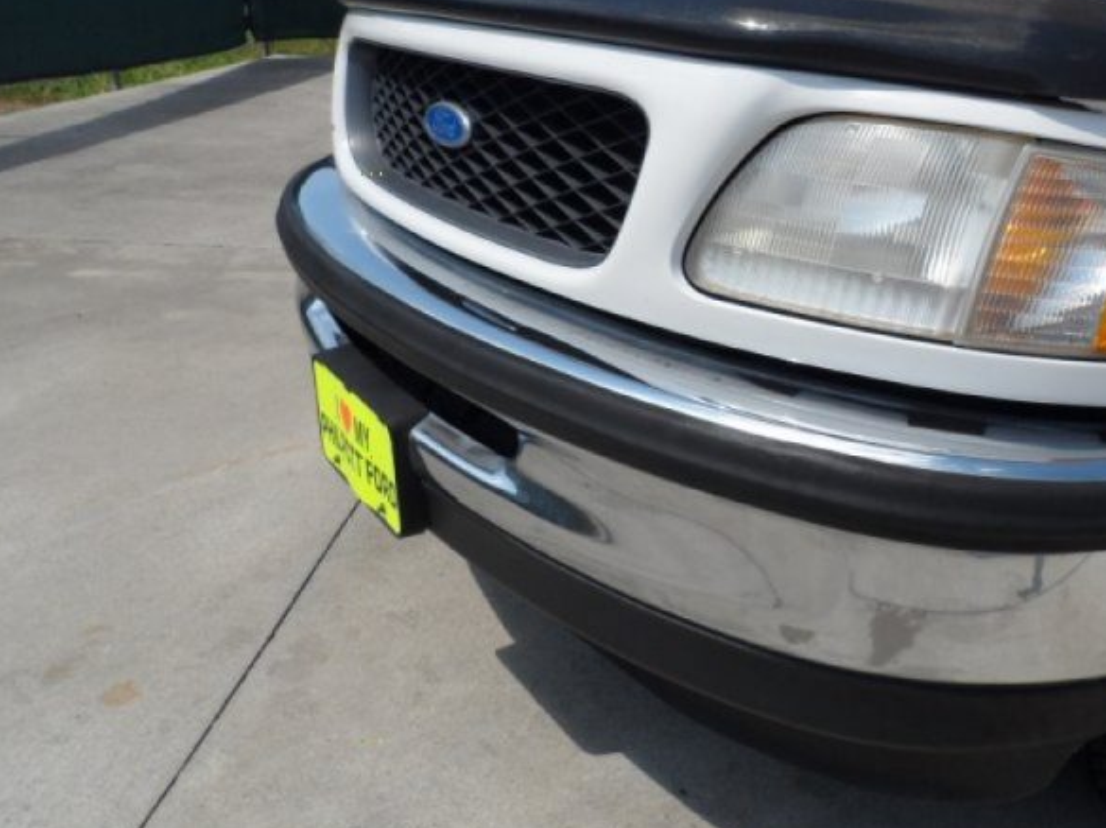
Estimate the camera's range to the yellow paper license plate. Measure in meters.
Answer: Approximately 1.91 m.
